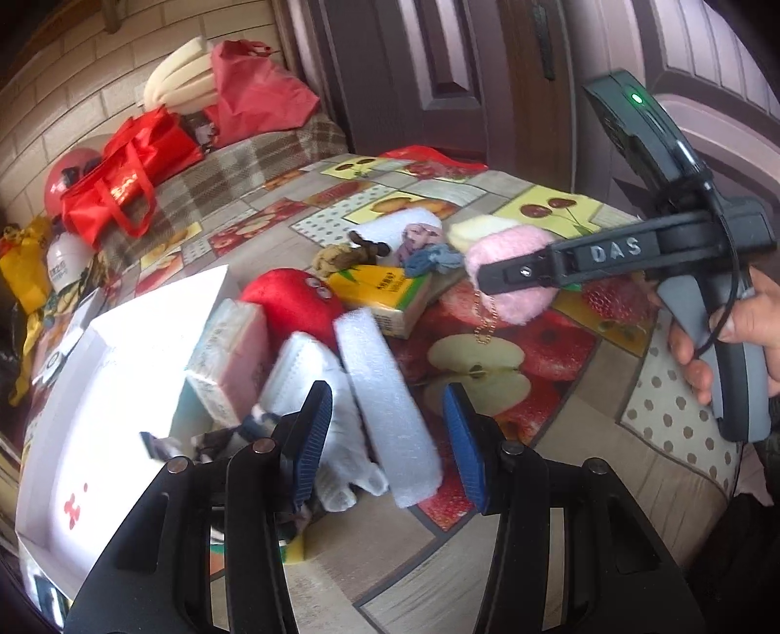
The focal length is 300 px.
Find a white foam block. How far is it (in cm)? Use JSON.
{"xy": [391, 399], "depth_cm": 13.0}
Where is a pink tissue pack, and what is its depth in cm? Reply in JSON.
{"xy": [228, 368], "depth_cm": 12.3}
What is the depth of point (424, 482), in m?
0.108
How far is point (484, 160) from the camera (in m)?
0.674
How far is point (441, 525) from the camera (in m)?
0.113
